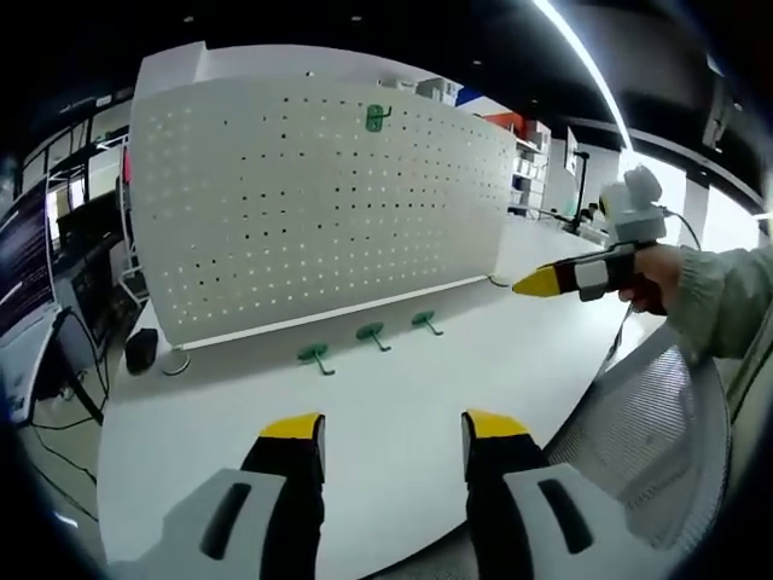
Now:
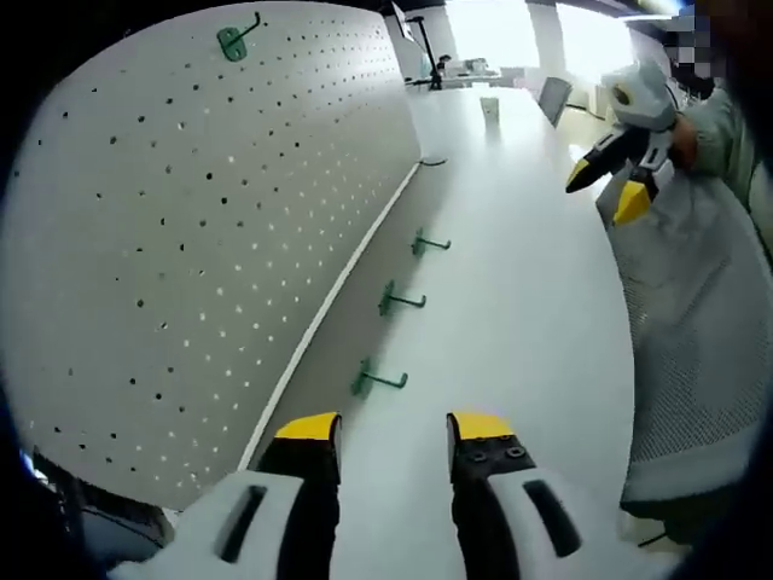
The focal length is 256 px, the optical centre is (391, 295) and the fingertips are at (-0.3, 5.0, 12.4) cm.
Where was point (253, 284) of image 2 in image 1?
[303, 261]
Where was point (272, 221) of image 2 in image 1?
[338, 239]
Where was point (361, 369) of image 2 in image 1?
[317, 349]
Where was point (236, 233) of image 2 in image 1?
[312, 229]
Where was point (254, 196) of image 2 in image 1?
[337, 218]
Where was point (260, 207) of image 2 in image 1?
[337, 226]
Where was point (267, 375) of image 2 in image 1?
[271, 312]
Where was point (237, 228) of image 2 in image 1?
[315, 227]
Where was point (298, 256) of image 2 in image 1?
[340, 270]
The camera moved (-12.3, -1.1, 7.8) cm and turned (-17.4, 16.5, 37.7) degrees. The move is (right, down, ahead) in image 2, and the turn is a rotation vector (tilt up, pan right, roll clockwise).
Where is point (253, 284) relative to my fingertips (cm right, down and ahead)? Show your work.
Same point in image 1: (303, 261)
Lens distortion: too large to triangulate
Depth by eye ≈ 20.5 cm
Right of the camera ≈ -12.3 cm
Down from the camera ≈ -1.0 cm
From the fingertips = (right, down, depth) − fingertips = (-12.3, -1.0, 20.5) − (-0.3, 5.0, 12.4) = (-12.0, -6.0, 8.1) cm
Between the fingers? no
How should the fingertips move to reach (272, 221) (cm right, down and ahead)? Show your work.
Same point in image 1: (338, 239)
Lens distortion: too large to triangulate
Depth by eye ≈ 21.4 cm
Right of the camera ≈ -11.1 cm
Down from the camera ≈ -6.9 cm
From the fingertips = (right, down, depth) − fingertips = (-11.1, -6.9, 21.4) − (-0.3, 5.0, 12.4) = (-10.8, -11.9, 9.0) cm
Between the fingers? no
